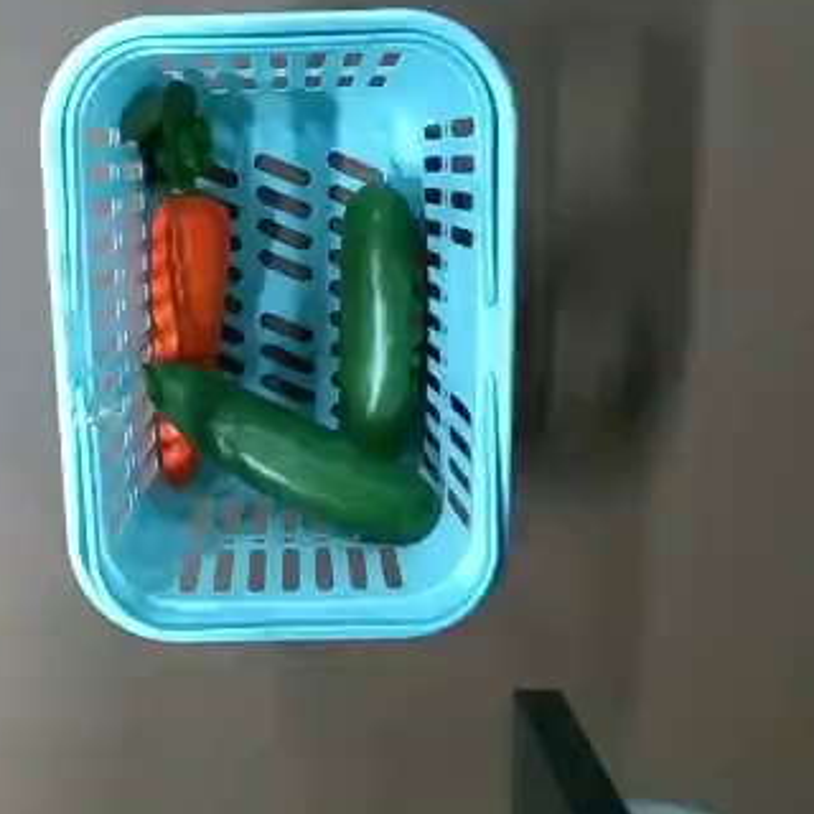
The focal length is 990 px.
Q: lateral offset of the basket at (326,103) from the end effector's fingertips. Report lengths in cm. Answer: 2.9cm right, more or less.
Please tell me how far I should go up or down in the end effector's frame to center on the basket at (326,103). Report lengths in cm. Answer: The gripper should go 14.9cm up.
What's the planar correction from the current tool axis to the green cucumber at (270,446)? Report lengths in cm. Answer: You'd move 0.2cm left and 3.4cm down.
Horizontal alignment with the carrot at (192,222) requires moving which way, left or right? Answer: The carrot at (192,222)? left.
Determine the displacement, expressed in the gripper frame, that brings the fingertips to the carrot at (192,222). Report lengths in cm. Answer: You'd move 4.4cm left, 8.2cm up and 38.3cm forward.
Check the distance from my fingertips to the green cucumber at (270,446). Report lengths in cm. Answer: It's 35.5cm.
